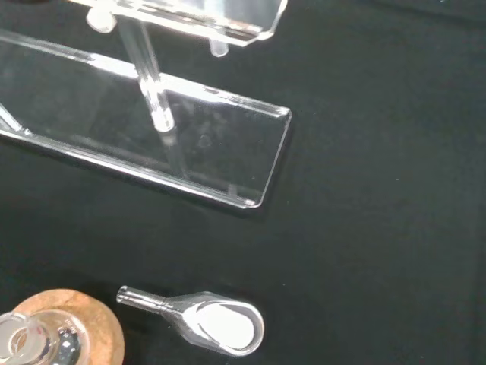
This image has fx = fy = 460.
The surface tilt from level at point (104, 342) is 13°.
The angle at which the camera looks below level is 65°.
